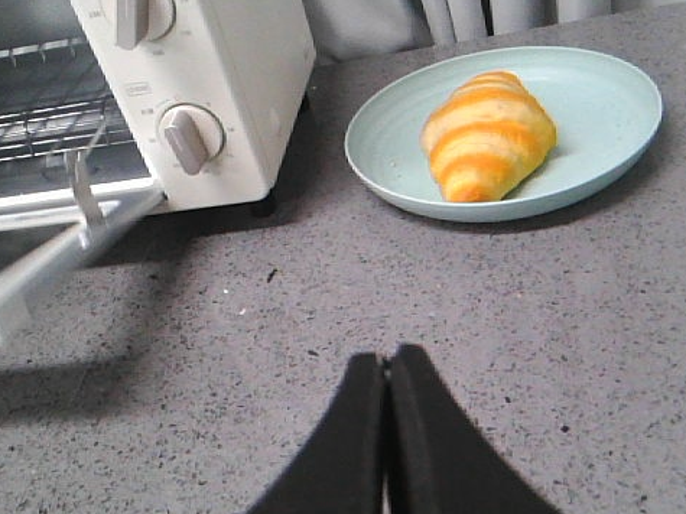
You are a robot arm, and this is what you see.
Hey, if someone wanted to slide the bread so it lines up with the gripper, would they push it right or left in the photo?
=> left
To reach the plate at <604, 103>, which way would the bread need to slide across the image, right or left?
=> right
